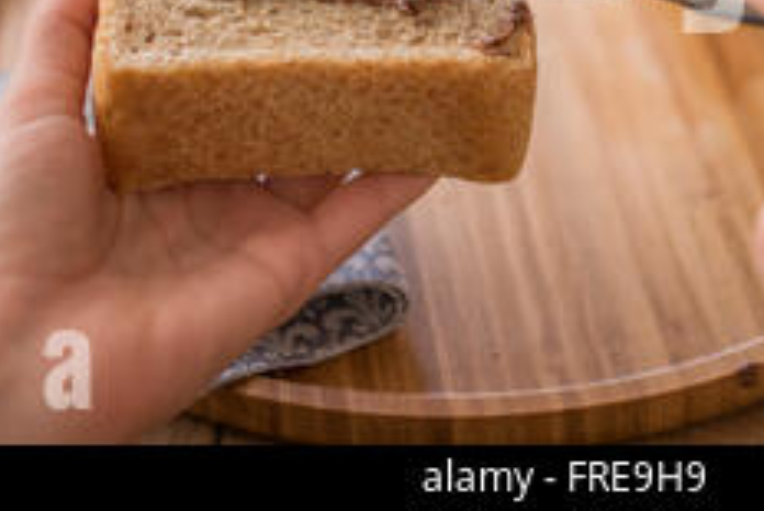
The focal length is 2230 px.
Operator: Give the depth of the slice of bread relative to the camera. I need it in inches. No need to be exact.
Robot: 21 in.
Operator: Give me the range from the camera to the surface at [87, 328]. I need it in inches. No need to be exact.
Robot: 19 in.
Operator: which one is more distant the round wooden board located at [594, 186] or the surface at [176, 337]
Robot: The round wooden board located at [594, 186].
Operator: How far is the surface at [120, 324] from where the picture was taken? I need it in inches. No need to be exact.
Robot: 19 in.
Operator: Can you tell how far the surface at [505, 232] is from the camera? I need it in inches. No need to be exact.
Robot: 23 in.
